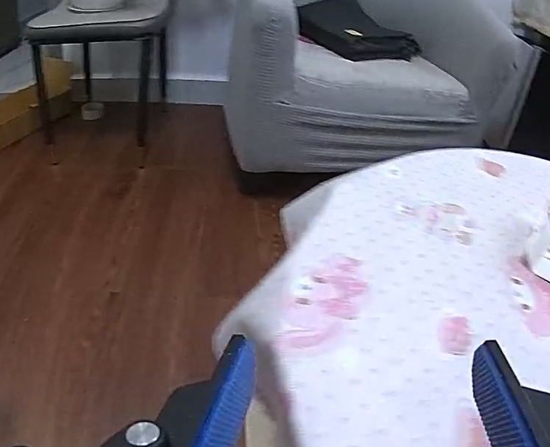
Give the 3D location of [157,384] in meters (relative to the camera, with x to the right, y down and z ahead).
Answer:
(-0.218, 0.280, 0.756)

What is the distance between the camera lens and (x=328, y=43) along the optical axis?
1182 millimetres

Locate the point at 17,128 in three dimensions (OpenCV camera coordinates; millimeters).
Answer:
(-910, -322, 1376)

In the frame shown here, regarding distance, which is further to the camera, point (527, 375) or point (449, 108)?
point (449, 108)

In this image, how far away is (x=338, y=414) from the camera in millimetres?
188

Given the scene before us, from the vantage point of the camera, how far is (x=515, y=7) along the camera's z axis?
56.46 inches

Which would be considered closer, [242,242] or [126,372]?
[126,372]

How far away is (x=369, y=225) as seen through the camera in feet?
0.987

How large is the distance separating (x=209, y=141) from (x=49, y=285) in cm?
73.0

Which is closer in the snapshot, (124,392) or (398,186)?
(398,186)

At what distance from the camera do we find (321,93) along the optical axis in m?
1.006

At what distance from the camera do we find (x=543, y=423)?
74mm

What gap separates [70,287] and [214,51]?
40.50 inches

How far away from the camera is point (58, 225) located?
1.075 meters

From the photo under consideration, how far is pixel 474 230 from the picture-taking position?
30.9 centimetres

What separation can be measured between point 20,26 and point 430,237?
2905mm

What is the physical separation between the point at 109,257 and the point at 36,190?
396 millimetres

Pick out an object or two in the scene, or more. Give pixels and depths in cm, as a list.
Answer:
- cardboard box [9,113]: 139.5 cm
- grey armchair [350,72]: 103.8 cm
- round table [401,274]: 26.5 cm
